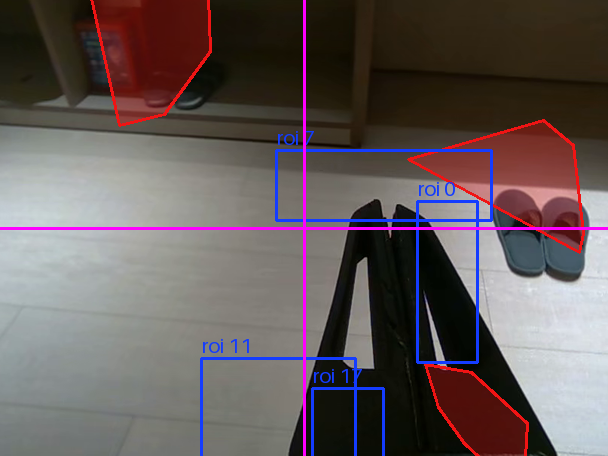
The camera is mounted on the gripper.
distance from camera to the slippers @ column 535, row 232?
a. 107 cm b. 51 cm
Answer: a
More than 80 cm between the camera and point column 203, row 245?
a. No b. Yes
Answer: b
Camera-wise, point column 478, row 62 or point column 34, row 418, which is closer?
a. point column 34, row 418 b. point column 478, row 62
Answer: a
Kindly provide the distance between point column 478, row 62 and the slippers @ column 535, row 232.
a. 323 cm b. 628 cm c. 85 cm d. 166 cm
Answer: c
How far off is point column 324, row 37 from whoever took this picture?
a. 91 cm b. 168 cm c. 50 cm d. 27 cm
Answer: b
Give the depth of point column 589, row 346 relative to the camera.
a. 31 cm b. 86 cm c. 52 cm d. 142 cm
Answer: b
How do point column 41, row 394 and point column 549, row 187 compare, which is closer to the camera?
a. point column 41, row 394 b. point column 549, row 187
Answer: a
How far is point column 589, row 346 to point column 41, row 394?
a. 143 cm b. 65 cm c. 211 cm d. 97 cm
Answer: d
